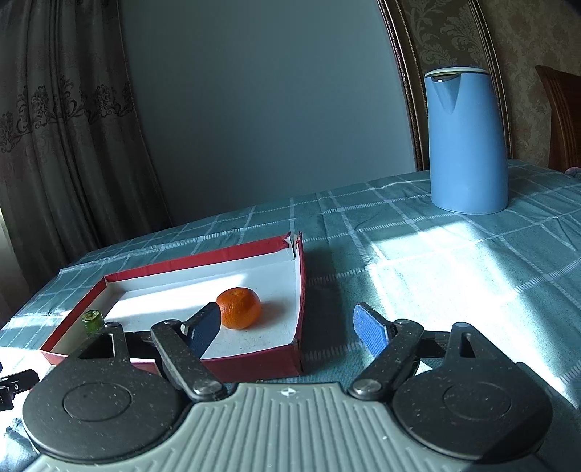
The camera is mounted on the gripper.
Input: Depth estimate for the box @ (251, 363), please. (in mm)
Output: Roughly 179 mm from the viewpoint.
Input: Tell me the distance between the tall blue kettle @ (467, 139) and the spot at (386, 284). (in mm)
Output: The distance is about 261 mm.
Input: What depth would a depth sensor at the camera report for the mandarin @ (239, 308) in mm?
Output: I'd say 241 mm.
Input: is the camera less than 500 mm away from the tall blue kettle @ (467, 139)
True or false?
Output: True
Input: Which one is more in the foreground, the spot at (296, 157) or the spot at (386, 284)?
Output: Closer: the spot at (386, 284)
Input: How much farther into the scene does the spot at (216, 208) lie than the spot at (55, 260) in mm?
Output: Just about 529 mm.
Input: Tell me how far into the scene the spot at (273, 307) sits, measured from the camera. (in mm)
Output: Estimated at 270 mm.
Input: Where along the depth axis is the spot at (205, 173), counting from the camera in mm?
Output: Looks like 1218 mm.
